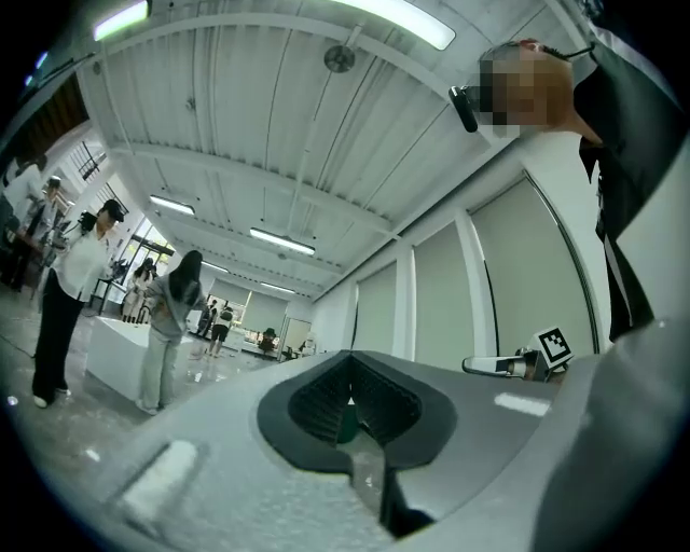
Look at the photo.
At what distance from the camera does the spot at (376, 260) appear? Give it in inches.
The camera is separated from the spot at (376, 260) by 111.4 inches.
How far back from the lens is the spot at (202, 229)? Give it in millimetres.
Relative to the camera, the spot at (202, 229) sits at a depth of 2740 millimetres.
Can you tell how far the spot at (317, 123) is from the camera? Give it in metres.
The distance between the lens and the spot at (317, 123) is 1.065 metres.
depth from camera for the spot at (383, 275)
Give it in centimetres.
From the viewpoint of this photo, the spot at (383, 275) is 277.3 centimetres away.
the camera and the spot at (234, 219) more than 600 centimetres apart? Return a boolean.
False
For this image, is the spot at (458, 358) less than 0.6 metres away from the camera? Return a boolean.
False
